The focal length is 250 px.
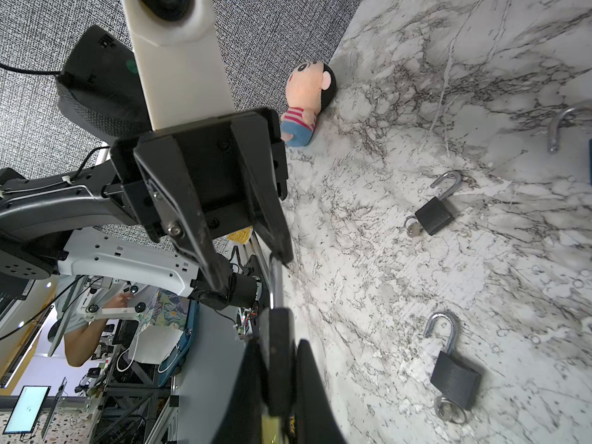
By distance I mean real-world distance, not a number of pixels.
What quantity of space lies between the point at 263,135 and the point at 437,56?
1.167 feet

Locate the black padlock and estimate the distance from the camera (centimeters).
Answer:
(277, 334), 8.1 centimeters

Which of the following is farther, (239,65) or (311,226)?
(239,65)

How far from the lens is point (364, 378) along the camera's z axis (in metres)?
0.291

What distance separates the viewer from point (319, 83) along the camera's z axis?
50.3 centimetres

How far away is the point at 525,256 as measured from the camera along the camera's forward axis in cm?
21.3

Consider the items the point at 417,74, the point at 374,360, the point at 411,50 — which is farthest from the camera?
the point at 411,50

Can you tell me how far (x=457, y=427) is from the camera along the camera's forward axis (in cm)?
21.5

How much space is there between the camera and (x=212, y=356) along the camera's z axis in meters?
0.635

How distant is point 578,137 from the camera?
20.9cm

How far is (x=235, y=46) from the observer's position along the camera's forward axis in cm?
60.0

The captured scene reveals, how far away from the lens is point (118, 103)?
0.170m

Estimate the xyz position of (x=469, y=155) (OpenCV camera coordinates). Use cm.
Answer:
(18.5, -6.7, 27.3)

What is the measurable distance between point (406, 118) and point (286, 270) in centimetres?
31.5

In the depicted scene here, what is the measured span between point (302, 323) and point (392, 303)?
162mm

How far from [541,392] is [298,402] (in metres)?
0.217

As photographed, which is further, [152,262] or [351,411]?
[152,262]

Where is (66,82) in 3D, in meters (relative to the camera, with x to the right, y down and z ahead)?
(-0.153, -0.087, 0.154)
